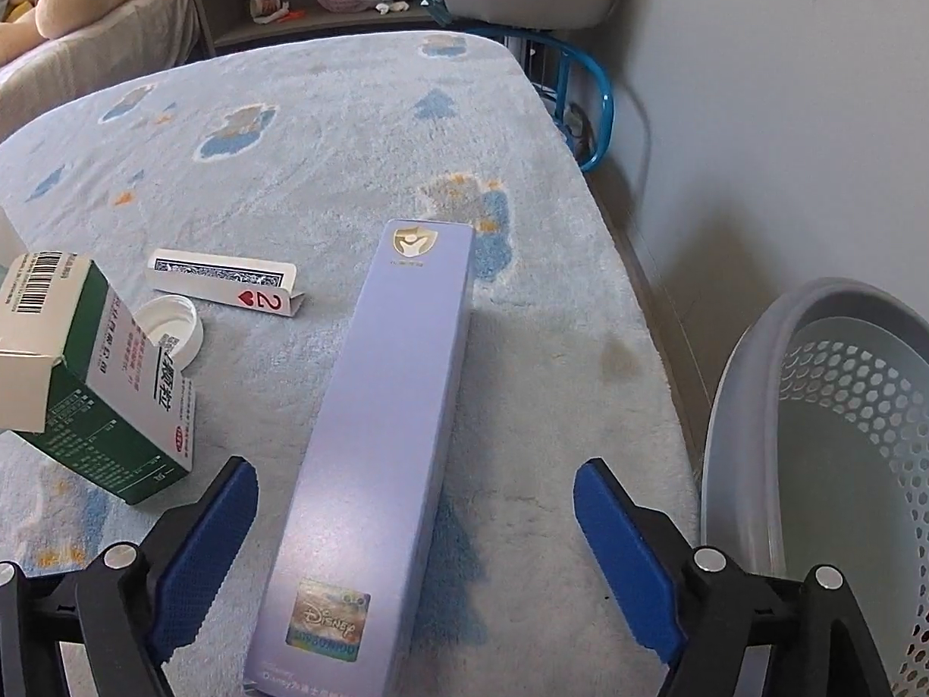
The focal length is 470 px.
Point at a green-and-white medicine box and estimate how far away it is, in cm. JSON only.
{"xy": [98, 392], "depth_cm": 10.2}
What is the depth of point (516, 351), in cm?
17.8
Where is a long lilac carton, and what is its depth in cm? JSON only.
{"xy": [386, 437], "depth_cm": 11.1}
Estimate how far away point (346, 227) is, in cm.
22.7
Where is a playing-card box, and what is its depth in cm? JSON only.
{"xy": [224, 281], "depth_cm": 19.2}
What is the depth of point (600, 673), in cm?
10.5
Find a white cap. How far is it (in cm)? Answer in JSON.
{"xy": [171, 328], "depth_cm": 19.0}
